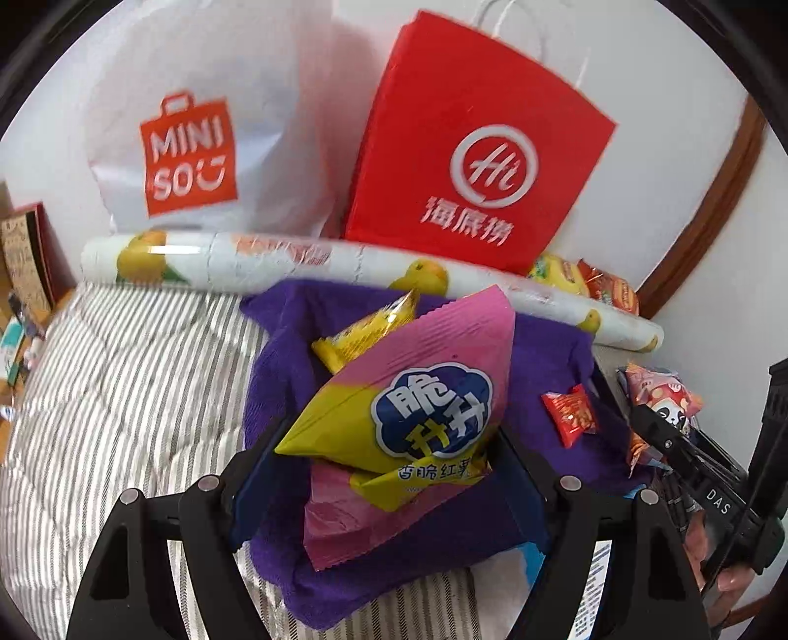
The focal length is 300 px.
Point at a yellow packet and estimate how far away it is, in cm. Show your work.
Pixel: (335, 352)
Endpoints: (321, 360), (418, 293)
Size in the image = √((418 − 321)² + (360 − 293)²) = 118 px
Physical size ≈ 8.4 cm
Depth = focal length × physical size ÷ size in the image = 300 × 8.4 ÷ 118 = 21.4 cm
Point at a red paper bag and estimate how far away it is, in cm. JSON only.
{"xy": [480, 149], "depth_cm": 21.4}
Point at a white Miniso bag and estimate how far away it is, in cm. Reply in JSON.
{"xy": [201, 130], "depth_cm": 14.7}
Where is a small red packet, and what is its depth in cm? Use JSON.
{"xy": [570, 409], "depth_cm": 23.5}
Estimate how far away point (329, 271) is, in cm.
22.8
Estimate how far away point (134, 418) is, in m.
0.146
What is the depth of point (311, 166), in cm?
21.8
